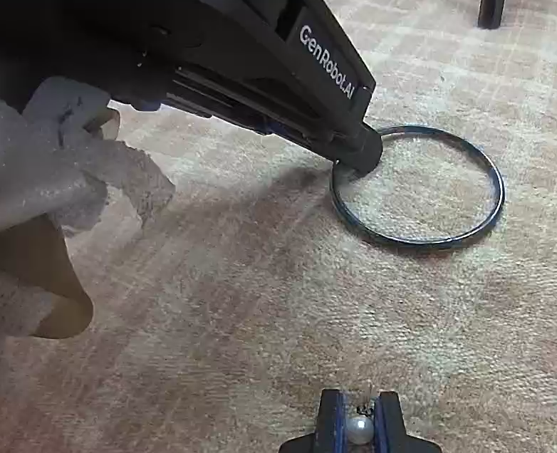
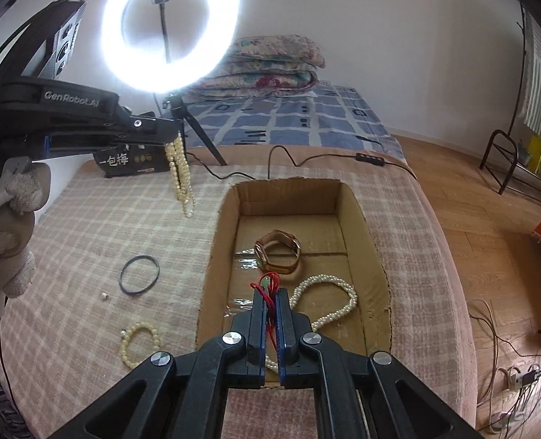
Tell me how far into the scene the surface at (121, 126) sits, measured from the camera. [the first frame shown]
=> Its depth is about 248 mm.
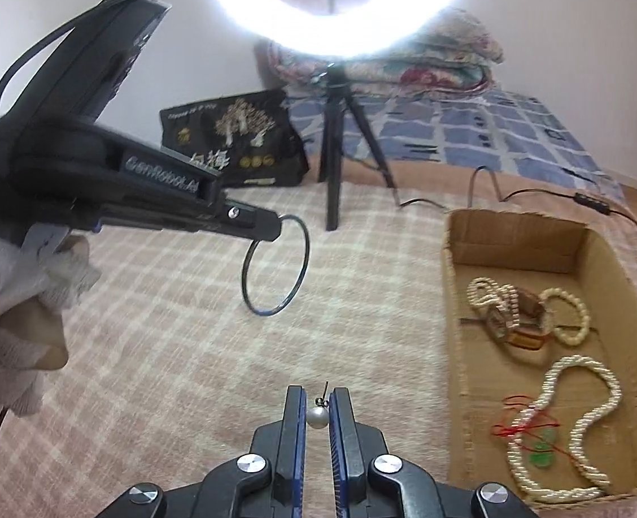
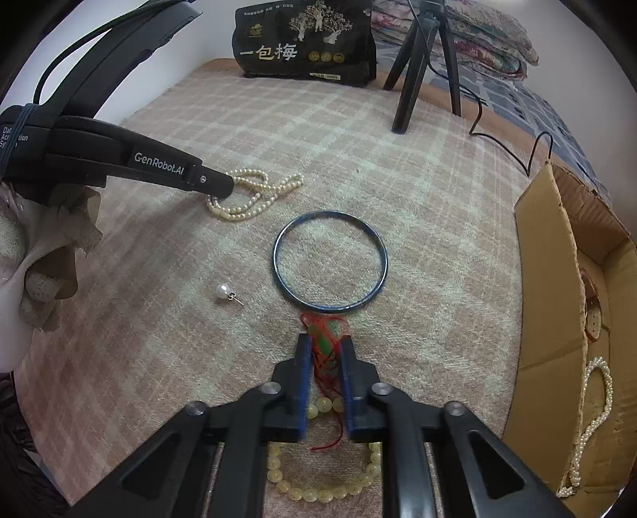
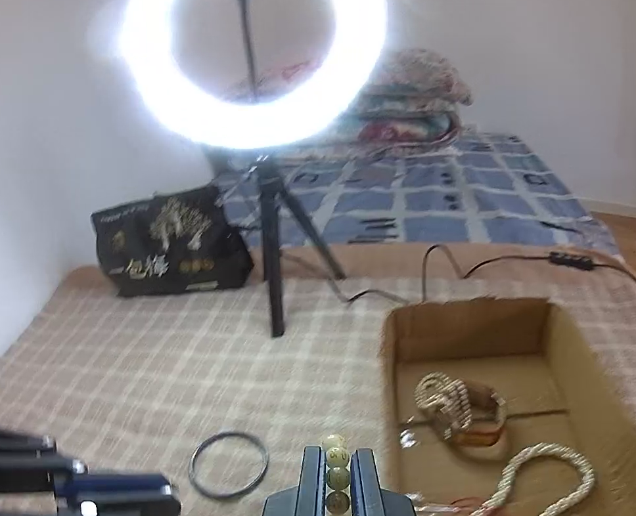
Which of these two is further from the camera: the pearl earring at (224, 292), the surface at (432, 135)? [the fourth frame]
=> That's the surface at (432, 135).
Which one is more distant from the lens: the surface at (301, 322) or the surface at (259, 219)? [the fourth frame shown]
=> My answer is the surface at (259, 219).
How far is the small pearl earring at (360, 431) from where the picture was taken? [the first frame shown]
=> It's about 110 mm away.
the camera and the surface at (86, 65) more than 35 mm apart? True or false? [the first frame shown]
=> True
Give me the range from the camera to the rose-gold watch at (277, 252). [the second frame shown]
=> About 302 mm from the camera.
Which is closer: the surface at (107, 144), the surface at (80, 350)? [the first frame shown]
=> I'd say the surface at (107, 144).
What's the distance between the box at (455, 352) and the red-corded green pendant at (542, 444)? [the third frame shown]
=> The distance is about 96 mm.
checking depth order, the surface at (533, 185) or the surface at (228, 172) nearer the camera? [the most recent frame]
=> The surface at (533, 185), it seems.
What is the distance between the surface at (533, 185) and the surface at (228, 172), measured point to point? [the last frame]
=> Close to 880 mm.
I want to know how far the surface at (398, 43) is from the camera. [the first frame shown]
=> I'd estimate 247 mm.
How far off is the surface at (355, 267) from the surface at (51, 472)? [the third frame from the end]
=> Best guess: 355 mm.
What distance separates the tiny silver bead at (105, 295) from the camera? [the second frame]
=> It's roughly 257 mm from the lens.
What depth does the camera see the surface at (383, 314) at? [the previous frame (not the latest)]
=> That's 130 mm.
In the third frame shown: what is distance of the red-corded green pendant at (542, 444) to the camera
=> 174 mm from the camera.
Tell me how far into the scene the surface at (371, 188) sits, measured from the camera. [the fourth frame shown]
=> About 172 mm from the camera.
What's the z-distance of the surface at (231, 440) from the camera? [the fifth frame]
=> I'd estimate 322 mm.
